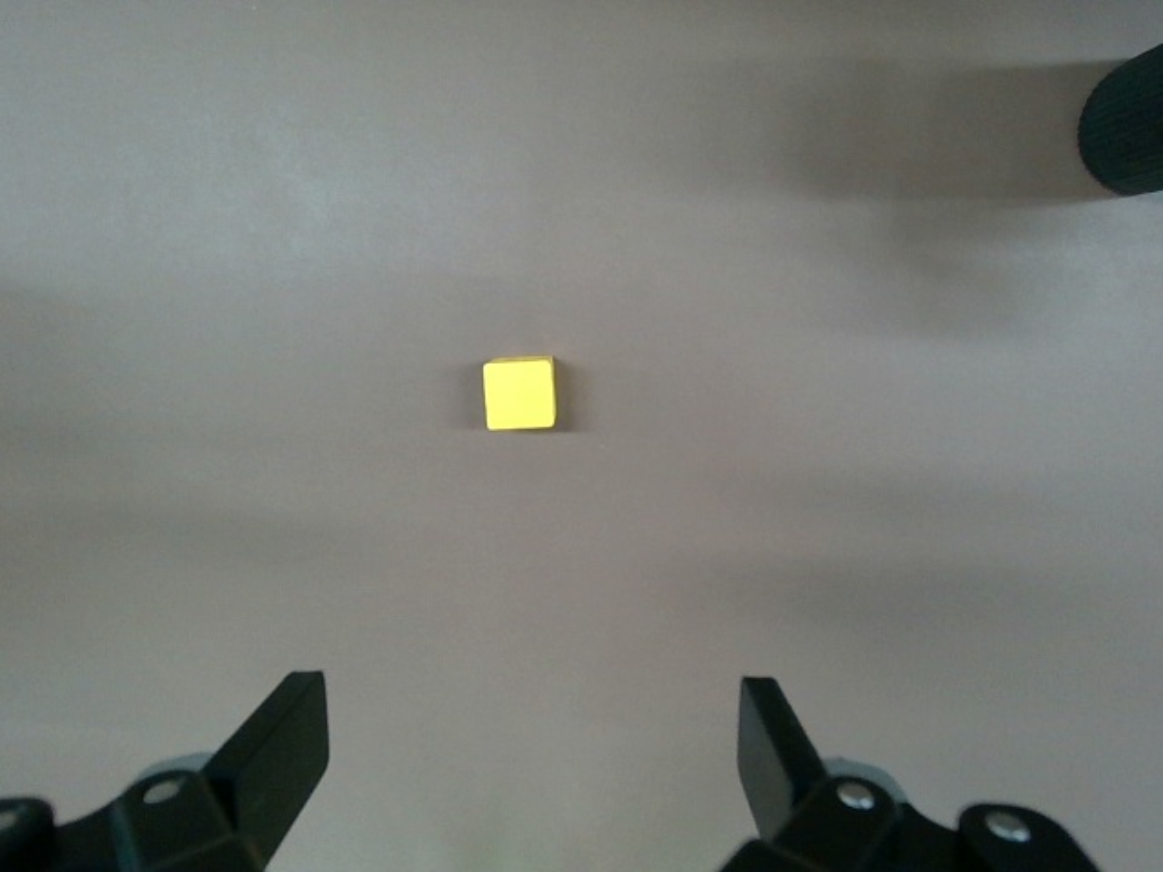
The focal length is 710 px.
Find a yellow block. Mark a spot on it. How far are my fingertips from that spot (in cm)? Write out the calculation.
Where the fingertips would meet: at (539, 694), depth: about 16.4 cm
Yellow block: at (518, 382), depth: about 51.4 cm
Forward = object depth - fingertip depth = 51.4 - 16.4 = 35.0 cm
Right of the fingertips: about -3.8 cm
Down from the fingertips: about -10.1 cm
Straight-line distance = sqrt(forward^2 + right^2 + down^2) = sqrt(35.0^2 + (-3.8)^2 + (-10.1)^2) = 36.6 cm
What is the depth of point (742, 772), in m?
0.148
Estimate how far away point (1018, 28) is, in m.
0.500
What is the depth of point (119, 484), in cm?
59.1
